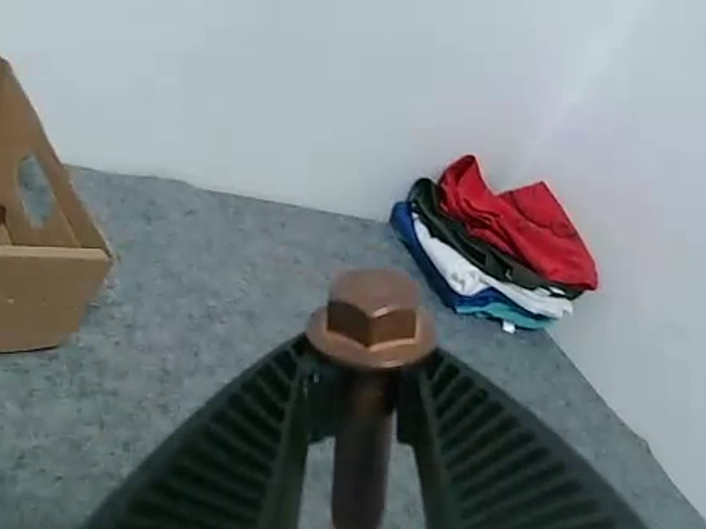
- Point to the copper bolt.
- (372, 324)
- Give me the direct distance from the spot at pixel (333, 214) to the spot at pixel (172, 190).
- about 17.8 cm
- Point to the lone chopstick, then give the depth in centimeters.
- not visible
